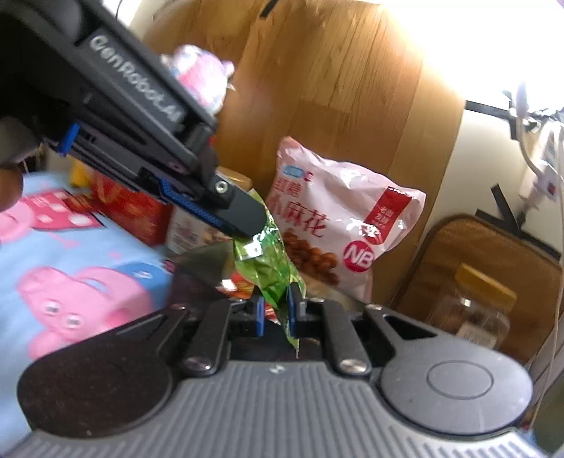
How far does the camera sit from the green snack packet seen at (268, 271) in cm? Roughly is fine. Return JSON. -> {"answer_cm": 14}
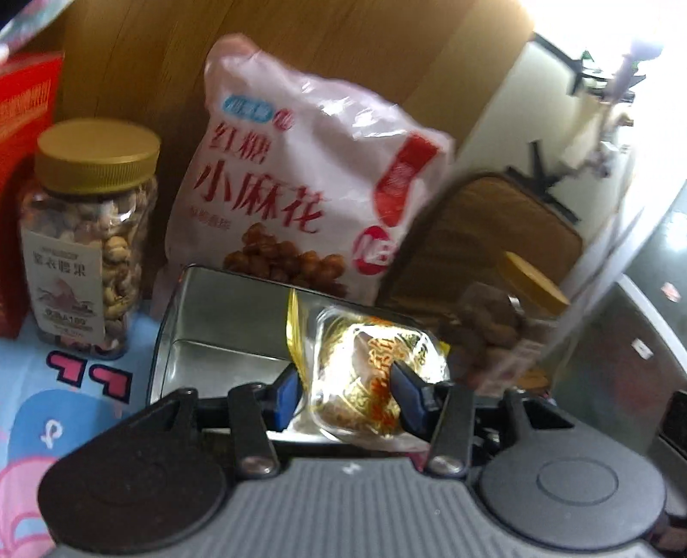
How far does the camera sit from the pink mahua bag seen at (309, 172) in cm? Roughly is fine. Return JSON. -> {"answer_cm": 22}
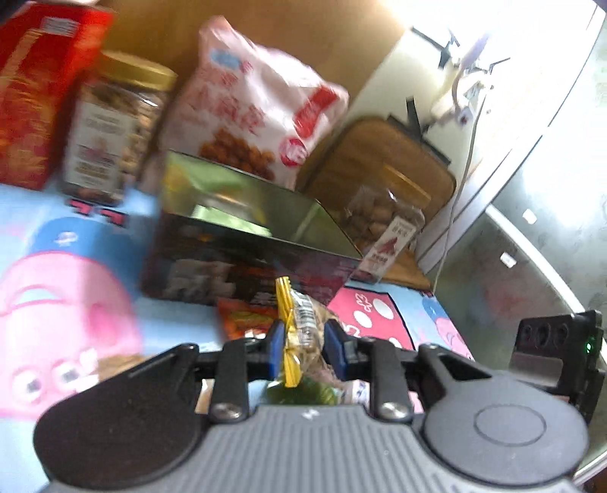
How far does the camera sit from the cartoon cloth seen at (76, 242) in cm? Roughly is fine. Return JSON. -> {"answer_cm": 19}
